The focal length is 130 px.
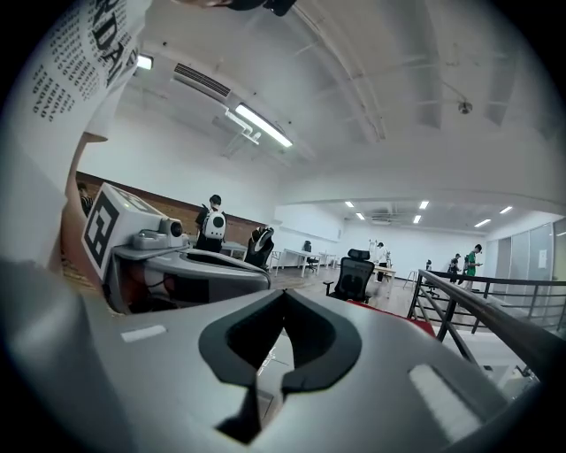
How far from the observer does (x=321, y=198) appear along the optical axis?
2.824 meters

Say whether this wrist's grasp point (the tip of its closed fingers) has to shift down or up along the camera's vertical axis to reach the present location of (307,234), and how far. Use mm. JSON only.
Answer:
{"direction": "down", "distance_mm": 338}

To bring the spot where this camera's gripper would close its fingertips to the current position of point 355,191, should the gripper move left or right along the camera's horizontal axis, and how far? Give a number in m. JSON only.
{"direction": "right", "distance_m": 1.324}

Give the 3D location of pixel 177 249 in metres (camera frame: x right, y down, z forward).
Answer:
(-0.120, 0.028, 0.121)

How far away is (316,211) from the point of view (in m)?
5.156

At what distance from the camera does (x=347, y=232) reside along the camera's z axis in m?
5.735

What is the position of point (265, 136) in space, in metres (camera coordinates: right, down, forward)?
(-0.430, -1.851, 2.503)

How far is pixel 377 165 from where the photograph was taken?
6.678 feet

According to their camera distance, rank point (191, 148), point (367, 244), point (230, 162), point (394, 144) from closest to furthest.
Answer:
point (394, 144) → point (191, 148) → point (230, 162) → point (367, 244)

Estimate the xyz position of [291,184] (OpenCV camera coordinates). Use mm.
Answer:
(149, -1089, 3570)

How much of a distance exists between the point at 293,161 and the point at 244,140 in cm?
165.8

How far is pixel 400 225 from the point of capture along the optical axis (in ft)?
14.607

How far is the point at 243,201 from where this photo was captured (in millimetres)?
3234

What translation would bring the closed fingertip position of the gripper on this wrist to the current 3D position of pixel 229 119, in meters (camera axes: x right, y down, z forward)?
(-0.868, -1.663, 1.543)

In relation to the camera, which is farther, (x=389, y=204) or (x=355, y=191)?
(x=389, y=204)

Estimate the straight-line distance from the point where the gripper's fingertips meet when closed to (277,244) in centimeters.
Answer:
410.2

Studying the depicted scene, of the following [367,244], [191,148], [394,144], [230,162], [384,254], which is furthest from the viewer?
[367,244]

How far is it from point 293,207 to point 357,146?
2.611 metres

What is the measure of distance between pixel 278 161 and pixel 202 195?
215.8 cm

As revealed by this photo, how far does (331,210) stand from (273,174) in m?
3.117

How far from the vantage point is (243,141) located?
215.1 centimetres

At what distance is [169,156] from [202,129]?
0.924 m

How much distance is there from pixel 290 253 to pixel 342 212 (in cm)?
291.9

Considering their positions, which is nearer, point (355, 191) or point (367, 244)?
point (355, 191)

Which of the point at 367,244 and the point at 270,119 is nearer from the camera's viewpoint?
the point at 270,119

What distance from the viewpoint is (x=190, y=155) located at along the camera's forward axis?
89.29 inches

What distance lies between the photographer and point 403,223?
424.9cm
